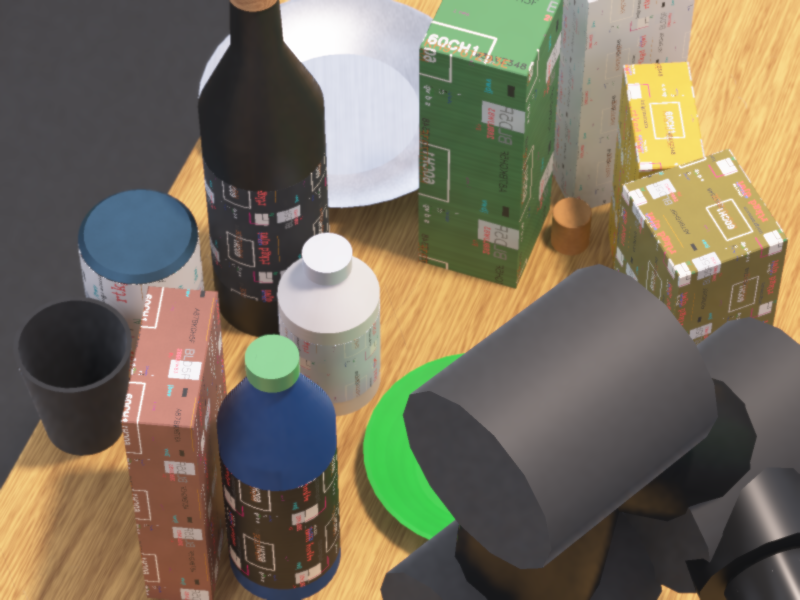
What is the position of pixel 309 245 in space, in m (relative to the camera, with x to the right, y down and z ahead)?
(-0.054, -0.033, 1.680)

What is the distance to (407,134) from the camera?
1894 millimetres

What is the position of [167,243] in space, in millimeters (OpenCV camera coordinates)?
(-142, -34, 1704)

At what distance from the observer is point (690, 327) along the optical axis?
1616mm

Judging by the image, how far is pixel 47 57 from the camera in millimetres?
2793

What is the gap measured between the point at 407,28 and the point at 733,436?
24.20 inches

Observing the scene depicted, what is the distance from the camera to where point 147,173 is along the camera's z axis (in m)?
2.703

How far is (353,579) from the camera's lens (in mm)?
1689

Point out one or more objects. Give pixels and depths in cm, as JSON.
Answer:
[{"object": "box", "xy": [487, 134], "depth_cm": 170.7}]

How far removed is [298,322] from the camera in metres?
1.692

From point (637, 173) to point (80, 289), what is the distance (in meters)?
1.042

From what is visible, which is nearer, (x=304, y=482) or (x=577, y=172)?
(x=304, y=482)

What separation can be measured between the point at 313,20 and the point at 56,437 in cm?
38.3

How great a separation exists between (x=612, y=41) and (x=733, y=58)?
23.3 cm

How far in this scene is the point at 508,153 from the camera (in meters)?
1.714

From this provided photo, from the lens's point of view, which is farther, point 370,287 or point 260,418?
point 370,287

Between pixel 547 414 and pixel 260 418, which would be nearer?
pixel 547 414

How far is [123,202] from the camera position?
5.655ft
